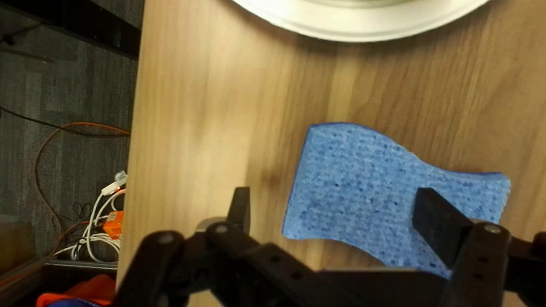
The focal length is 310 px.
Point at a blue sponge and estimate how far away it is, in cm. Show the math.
Pixel: (361, 176)
Edges: (381, 260), (410, 152)
Span in pixels = √((410 − 381)² + (260 − 152)²) = 112 px
Physical span ≈ 6.3 cm
Distance = focal length × physical span / span in pixels = 310 × 6.3 / 112 = 17.4 cm
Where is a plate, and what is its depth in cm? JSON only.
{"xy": [342, 20], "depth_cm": 15.9}
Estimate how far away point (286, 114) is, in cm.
18.7
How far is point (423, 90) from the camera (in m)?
0.181
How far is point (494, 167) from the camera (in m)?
0.185
